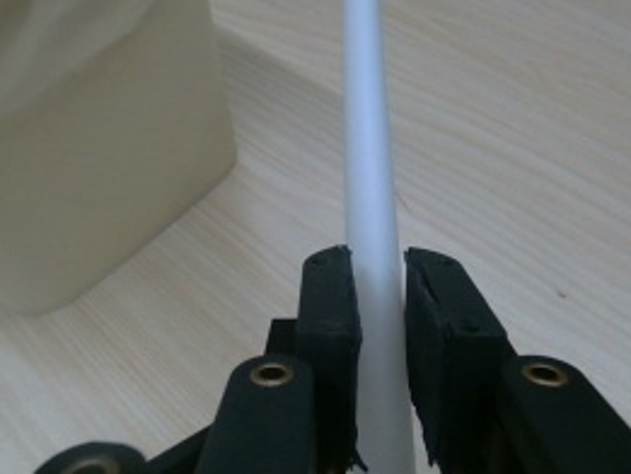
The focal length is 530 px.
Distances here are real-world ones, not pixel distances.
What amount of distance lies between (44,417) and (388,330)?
0.180 meters

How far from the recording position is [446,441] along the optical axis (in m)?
0.078

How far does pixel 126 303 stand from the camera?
0.242 meters

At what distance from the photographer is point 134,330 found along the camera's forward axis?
23.4cm

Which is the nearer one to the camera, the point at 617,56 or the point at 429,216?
the point at 429,216

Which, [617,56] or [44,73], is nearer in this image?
[44,73]

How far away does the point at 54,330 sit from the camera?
237 millimetres

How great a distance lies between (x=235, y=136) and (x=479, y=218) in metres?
0.140

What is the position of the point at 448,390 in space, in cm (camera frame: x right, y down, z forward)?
(2.0, 2.3, 7.6)

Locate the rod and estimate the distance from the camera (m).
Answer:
[368, 148], 0.133 m

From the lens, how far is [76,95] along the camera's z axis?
0.185 meters

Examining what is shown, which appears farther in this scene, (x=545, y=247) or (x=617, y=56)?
(x=617, y=56)

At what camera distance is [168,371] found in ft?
0.728

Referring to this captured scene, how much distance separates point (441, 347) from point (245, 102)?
263 millimetres

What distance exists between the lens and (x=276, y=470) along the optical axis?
2.13 inches

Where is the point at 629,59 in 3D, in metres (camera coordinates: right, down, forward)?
(0.192, -0.108, 0.316)

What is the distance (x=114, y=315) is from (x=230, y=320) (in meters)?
0.053

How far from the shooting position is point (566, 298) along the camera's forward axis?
0.228 meters
